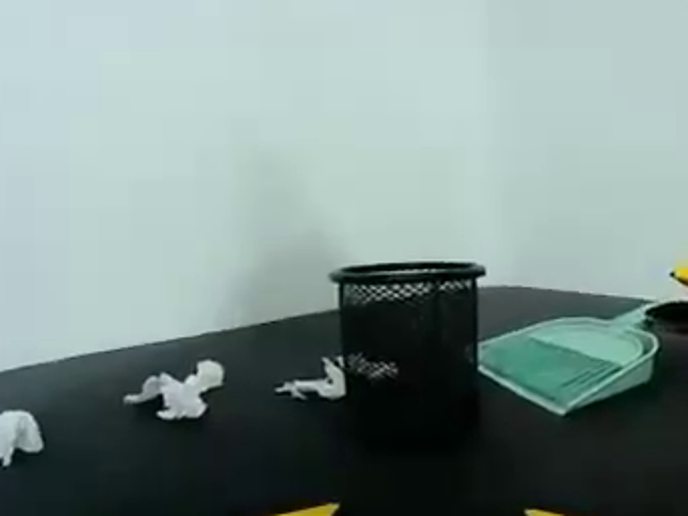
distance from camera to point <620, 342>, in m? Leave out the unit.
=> 0.282
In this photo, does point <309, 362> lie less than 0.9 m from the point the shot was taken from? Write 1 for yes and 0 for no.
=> 1
